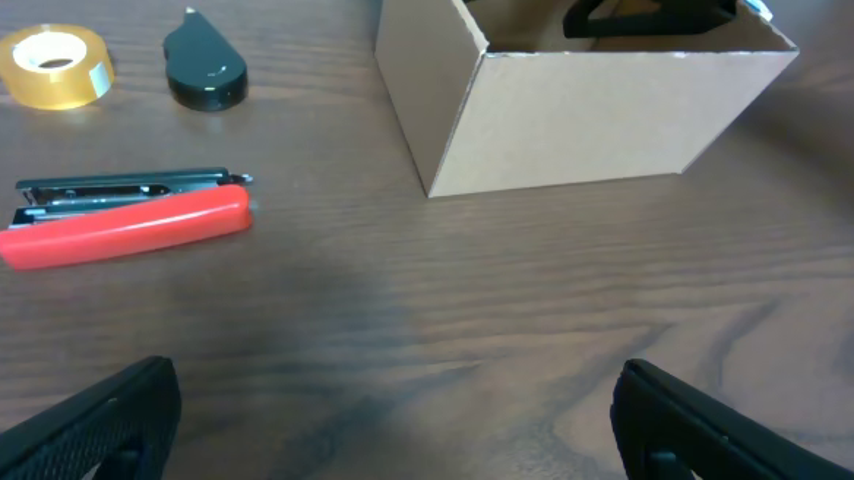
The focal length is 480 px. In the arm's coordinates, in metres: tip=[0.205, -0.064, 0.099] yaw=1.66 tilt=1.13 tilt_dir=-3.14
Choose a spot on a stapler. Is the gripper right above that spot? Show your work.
Stapler: pixel (126, 220)
Spot straight below the gripper: below the image
Gap right in the image ~ -0.102 m
Gap up in the image ~ 0.094 m
Image right, in the arm's axes = (cos(yaw), sin(yaw)) = (cos(1.66), sin(1.66)) = (-0.089, 0.996)
Image up, in the arm's axes = (-sin(yaw), cos(yaw)) = (-0.996, -0.089)
Move = gap right * image right + gap up * image up = -0.102 * (-0.089, 0.996) + 0.094 * (-0.996, -0.089) = (-0.085, -0.110) m
Target = tip + move = (0.205, -0.064) + (-0.085, -0.110) = (0.120, -0.174) m
Distance to move = sqrt((-0.085)**2 + (-0.110)**2) = 0.139 m
Lined up (within 0.02 m)? 0.139 >= 0.02, so no
